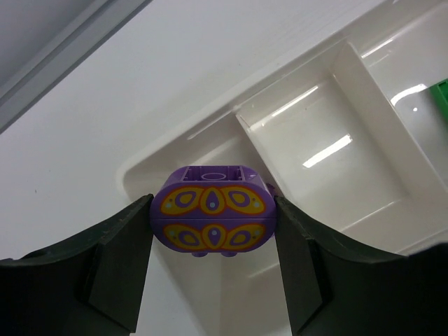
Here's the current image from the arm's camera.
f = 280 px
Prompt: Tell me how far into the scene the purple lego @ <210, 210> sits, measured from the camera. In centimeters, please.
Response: Depth: 12.2 centimeters.

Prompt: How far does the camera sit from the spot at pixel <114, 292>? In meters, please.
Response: It's about 0.092 meters away.

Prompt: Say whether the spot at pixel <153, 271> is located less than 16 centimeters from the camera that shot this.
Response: no

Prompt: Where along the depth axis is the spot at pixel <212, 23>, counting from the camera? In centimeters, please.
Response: Maybe 25.8 centimeters.

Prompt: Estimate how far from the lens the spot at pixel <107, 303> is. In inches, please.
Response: Around 3.4 inches.

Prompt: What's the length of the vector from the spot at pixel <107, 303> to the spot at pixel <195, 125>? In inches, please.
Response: The distance is about 4.4 inches.

